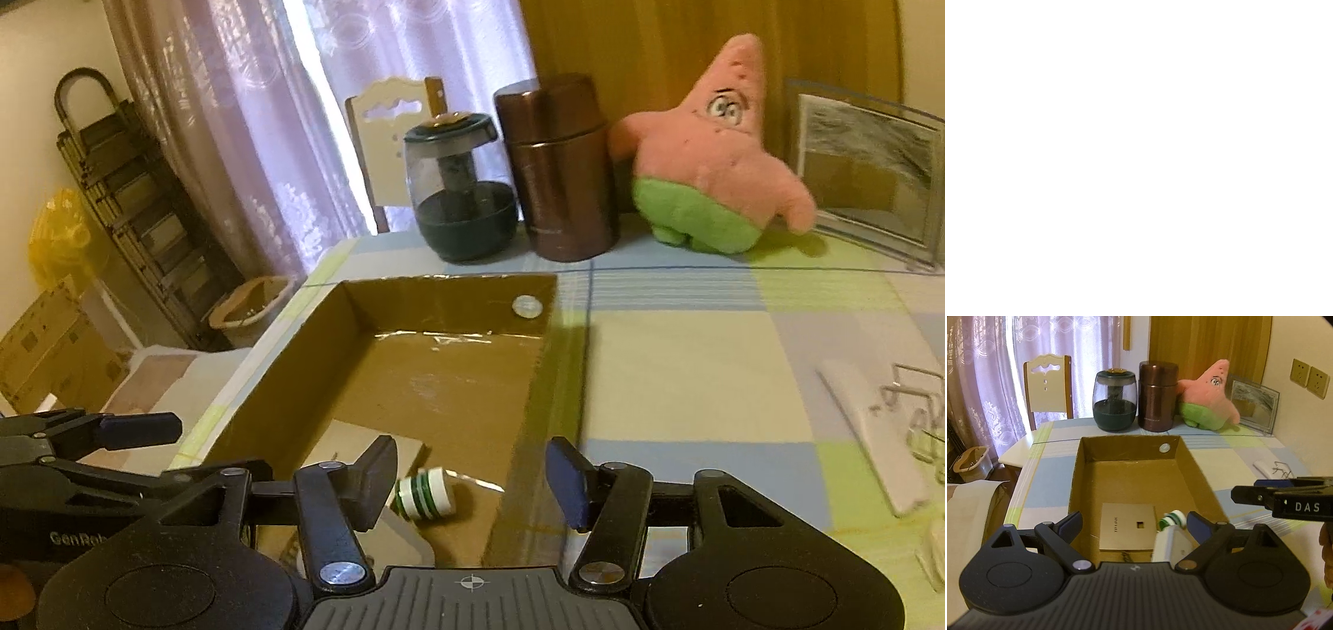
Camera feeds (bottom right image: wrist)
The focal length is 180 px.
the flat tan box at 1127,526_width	87 mm
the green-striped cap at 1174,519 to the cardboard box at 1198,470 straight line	102 mm
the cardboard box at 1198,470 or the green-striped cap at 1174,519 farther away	the cardboard box
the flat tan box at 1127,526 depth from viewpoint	271 mm
